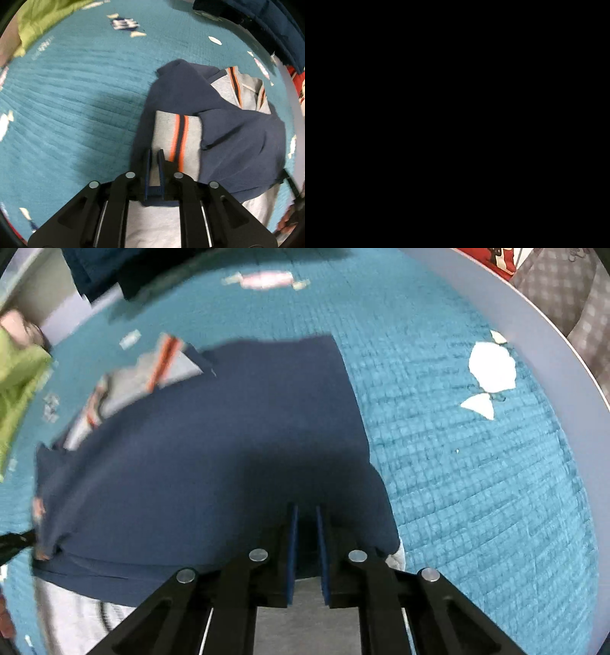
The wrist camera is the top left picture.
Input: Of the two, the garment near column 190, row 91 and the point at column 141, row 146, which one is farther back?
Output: the garment near column 190, row 91
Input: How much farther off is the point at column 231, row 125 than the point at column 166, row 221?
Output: 3.3 cm
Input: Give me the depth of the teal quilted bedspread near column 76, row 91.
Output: 15.0 cm
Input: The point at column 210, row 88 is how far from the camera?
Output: 14.9 cm
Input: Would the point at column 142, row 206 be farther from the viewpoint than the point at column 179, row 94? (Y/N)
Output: N
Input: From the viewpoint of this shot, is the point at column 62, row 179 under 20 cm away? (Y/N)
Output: Y
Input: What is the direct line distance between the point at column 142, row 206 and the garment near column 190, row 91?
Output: 15.6 cm
